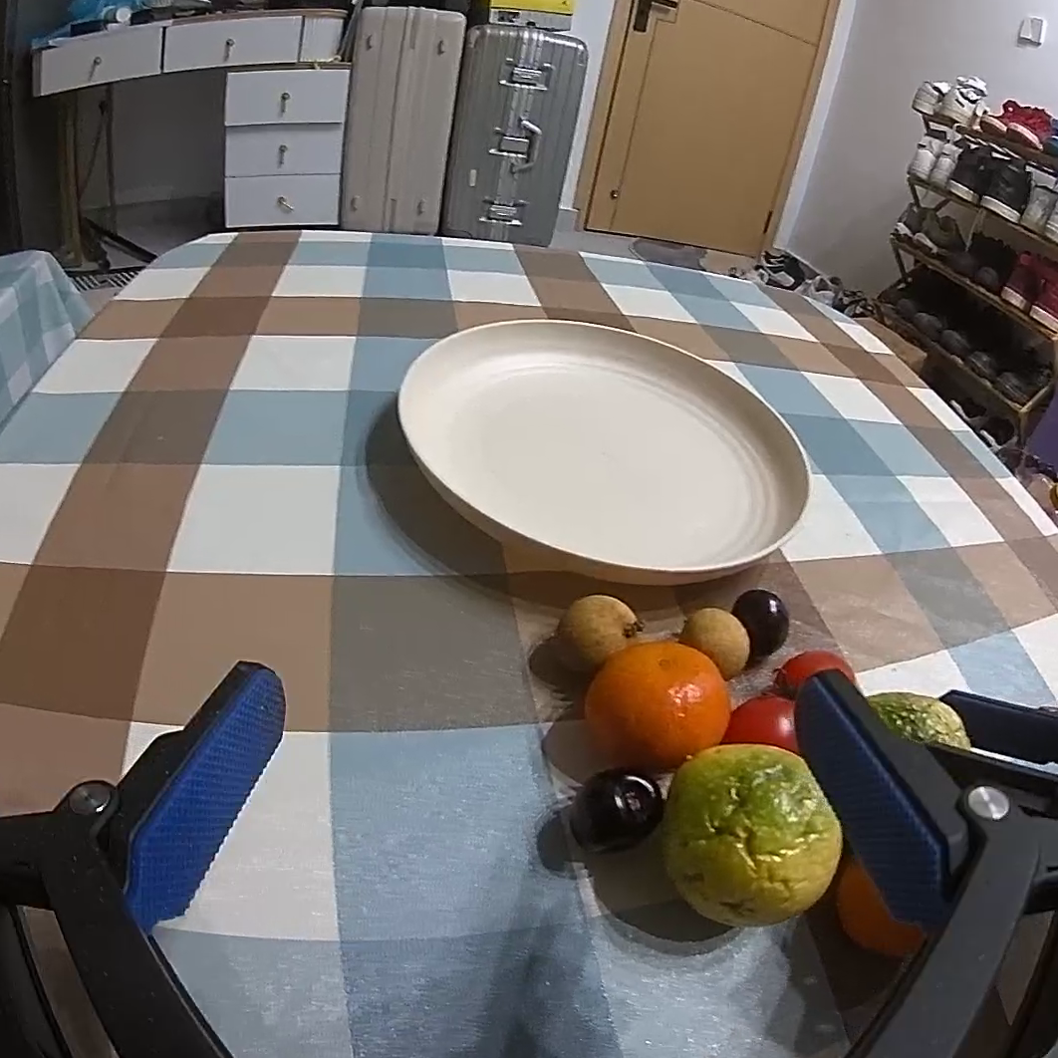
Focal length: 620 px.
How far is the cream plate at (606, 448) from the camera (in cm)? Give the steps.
True span ≈ 21.7 cm
Edges: (408, 371), (796, 525)
Span in the image = √((796 − 408)² + (525 − 371)²) = 417 px
Depth = focal length × true span / span in the image = 620 × 21.7 / 417 = 32.3 cm
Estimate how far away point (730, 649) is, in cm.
21.9
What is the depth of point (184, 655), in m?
0.196
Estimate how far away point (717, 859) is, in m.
0.135
